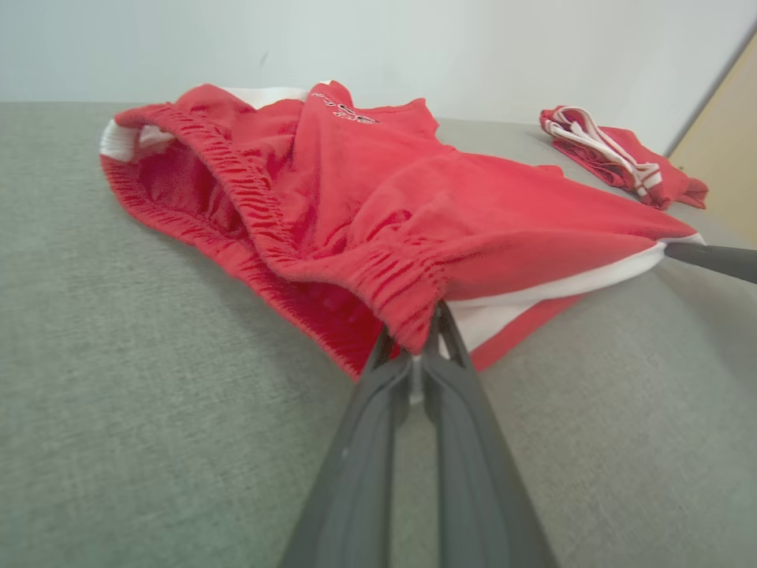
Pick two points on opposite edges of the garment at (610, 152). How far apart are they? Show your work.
True span ≈ 20.7 cm
Edge pixels: (549, 110), (687, 204)
Apparent span = √((687 − 549)² + (204 − 110)²) = 167 px
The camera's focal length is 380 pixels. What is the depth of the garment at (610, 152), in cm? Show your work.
Depth = focal length × true span / apparent span = 380 × 20.7 / 167 = 47.1 cm
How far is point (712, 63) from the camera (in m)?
1.00
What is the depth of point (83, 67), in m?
0.37
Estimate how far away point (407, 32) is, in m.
0.53
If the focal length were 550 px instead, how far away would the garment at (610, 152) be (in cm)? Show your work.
Depth = focal length × true span / apparent span = 550 × 20.7 / 167 = 68.2 cm
